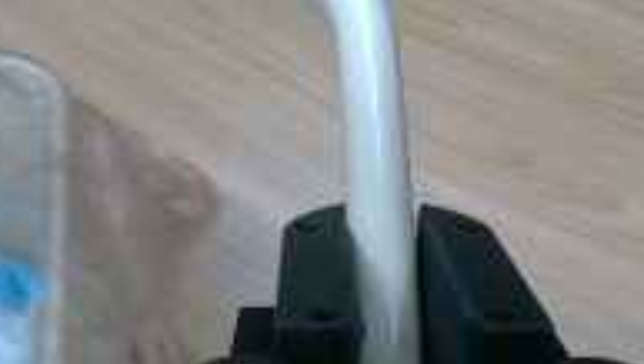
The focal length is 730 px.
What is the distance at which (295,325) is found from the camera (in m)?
0.075

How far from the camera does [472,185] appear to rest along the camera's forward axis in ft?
1.084

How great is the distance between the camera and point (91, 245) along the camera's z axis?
16.9 centimetres

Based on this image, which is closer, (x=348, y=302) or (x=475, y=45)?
(x=348, y=302)

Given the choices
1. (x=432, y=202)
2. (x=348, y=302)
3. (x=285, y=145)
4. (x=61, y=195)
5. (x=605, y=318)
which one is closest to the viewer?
(x=348, y=302)

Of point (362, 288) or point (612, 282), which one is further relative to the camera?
point (612, 282)

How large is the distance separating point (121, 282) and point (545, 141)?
0.228 meters

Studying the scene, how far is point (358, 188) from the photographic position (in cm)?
10.1

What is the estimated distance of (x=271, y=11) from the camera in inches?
16.23

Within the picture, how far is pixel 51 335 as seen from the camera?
15.6cm

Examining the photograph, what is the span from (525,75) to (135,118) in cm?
19.8

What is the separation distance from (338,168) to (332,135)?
0.067ft

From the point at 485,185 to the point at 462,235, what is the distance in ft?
0.790

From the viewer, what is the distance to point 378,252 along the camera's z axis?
96mm

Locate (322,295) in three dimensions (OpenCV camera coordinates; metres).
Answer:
(0.000, 0.013, 0.081)

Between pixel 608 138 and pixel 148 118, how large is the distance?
0.225 metres

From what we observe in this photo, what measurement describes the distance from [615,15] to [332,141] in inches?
6.43

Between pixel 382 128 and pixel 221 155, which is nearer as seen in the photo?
pixel 382 128

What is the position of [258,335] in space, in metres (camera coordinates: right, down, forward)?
(-0.008, 0.019, 0.090)

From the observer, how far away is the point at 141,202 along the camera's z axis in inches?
7.34

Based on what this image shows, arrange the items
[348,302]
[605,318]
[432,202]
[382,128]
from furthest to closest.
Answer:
[432,202] → [605,318] → [382,128] → [348,302]

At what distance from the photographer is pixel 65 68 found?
404mm

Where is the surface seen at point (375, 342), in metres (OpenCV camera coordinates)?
(0.007, 0.020, 0.091)
